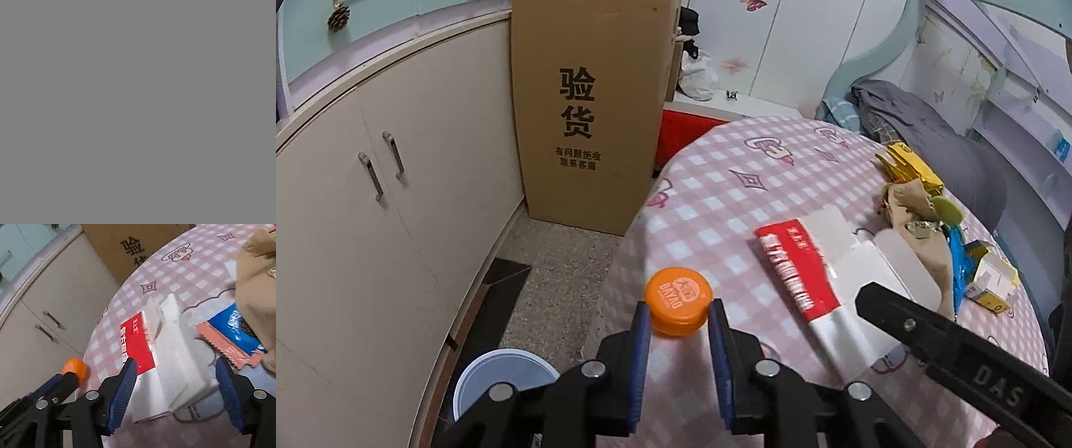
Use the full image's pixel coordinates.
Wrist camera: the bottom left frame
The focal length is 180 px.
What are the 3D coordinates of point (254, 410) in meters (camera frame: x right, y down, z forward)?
(0.048, 0.034, 0.061)

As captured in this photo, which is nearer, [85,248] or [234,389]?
[234,389]

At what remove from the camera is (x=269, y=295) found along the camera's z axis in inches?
3.80

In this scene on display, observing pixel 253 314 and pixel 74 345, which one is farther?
pixel 74 345

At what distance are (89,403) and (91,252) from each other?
0.967m

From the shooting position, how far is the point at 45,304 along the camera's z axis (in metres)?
0.683

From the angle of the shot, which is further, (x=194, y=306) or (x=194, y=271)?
(x=194, y=271)

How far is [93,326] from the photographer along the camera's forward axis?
90.7 cm

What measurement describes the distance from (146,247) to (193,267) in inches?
26.57

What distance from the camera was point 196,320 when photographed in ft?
0.512

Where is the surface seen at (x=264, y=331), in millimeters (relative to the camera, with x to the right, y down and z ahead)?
(82, -1, 97)

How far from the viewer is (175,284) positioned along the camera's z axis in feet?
0.668

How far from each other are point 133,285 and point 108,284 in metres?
0.802

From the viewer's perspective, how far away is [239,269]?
12.9 cm

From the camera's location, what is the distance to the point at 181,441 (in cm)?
10.5

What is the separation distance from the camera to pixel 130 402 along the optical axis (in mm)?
143

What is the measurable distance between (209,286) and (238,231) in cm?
13.1
